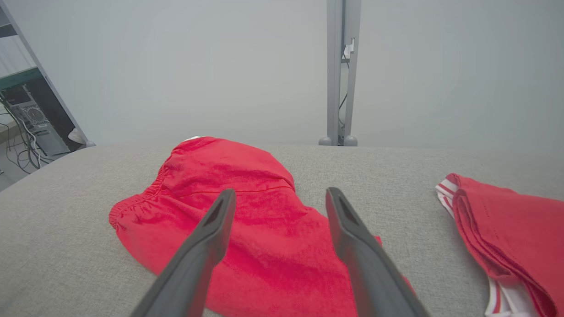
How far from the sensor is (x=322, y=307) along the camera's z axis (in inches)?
6.40

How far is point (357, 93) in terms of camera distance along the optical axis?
61.8 cm

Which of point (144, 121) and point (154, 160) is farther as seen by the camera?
point (144, 121)

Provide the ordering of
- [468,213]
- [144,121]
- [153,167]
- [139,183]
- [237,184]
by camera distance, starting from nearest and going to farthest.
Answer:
[468,213]
[237,184]
[139,183]
[153,167]
[144,121]

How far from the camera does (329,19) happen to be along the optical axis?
54.3 cm

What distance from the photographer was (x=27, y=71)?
1.11 m

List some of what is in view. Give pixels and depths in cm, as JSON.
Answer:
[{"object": "garment", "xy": [242, 207], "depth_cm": 25.1}]

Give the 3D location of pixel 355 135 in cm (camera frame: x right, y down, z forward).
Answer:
(21.6, -6.9, 68.2)

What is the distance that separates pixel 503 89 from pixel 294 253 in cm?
65.3

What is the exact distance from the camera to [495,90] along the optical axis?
533mm

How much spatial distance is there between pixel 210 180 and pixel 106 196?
187 mm

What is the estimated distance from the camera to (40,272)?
226mm

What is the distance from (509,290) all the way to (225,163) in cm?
28.8

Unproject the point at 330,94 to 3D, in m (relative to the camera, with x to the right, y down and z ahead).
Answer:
(0.130, -0.175, 0.630)

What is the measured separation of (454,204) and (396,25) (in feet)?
1.52

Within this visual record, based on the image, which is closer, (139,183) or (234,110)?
(139,183)

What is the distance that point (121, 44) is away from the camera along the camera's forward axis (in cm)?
66.0

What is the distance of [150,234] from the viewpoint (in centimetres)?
22.1
